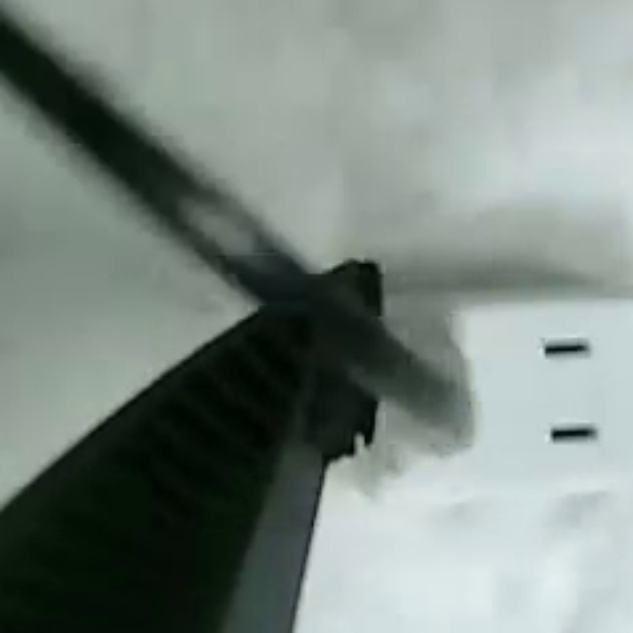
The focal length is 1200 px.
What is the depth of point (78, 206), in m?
0.18
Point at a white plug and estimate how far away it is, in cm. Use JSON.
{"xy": [583, 384], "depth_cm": 17.3}
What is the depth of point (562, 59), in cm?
19.4
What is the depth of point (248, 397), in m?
0.11
